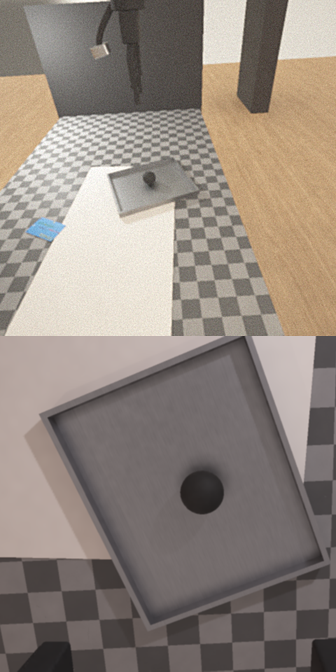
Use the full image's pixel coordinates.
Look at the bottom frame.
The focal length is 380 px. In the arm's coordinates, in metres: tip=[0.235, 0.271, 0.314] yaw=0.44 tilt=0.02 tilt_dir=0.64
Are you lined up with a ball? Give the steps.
Ball: at (201, 492)
Where the gripper would land: (207, 494)
Offset right in the image: about -0.005 m
Offset up in the image: about 0.001 m
Image right, in the arm's axes = (cos(yaw), sin(yaw)) = (cos(0.44), sin(0.44)) = (0.905, 0.426)
Image up, in the arm's axes = (-sin(yaw), cos(yaw)) = (-0.426, 0.905)
Move = offset right * image right + offset up * image up = -0.005 * (0.905, 0.426) + 0.001 * (-0.426, 0.905) = (-0.005, -0.001) m
New position = tip + move = (0.235, 0.271) + (-0.005, -0.001) = (0.230, 0.270) m
Length of the move = sqrt((-0.005)^2 + (-0.001)^2) = 0.005 m
Lined up (within 0.02 m)? 0.005 < 0.02, so yes
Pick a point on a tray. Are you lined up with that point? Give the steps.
Tray: at (174, 438)
Where the gripper would land: (207, 494)
Offset right in the image: about -0.031 m
Offset up in the image: about 0.044 m
Image right, in the arm's axes = (cos(yaw), sin(yaw)) = (cos(0.44), sin(0.44)) = (0.905, 0.426)
Image up, in the arm's axes = (-sin(yaw), cos(yaw)) = (-0.426, 0.905)
Move = offset right * image right + offset up * image up = -0.031 * (0.905, 0.426) + 0.044 * (-0.426, 0.905) = (-0.047, 0.027) m
New position = tip + move = (0.235, 0.271) + (-0.047, 0.027) = (0.188, 0.298) m
Length of the move = sqrt((-0.047)^2 + 0.027^2) = 0.054 m
Lined up (within 0.02 m)? 0.054 >= 0.02, so no
